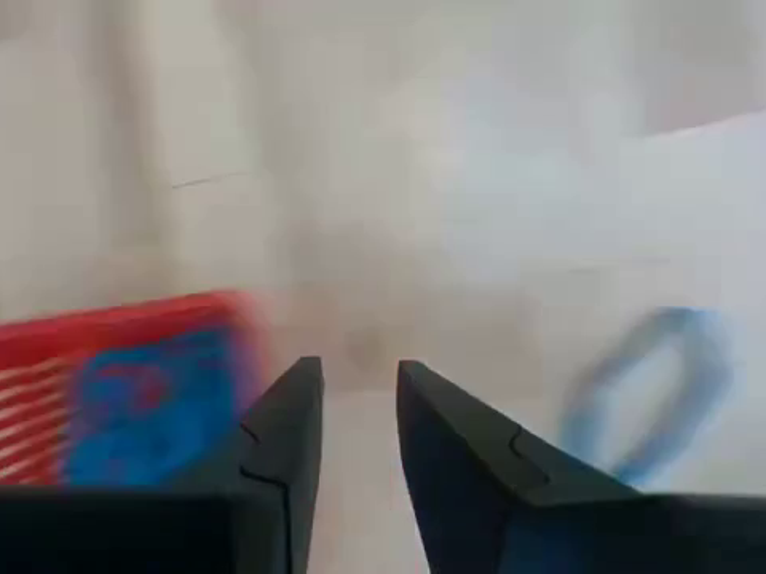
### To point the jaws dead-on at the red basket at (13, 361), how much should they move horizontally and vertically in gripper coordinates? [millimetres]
Move the gripper 124 mm to the left and 37 mm down.

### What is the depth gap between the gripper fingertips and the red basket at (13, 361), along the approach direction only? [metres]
Roughly 0.08 m ahead of the tips.

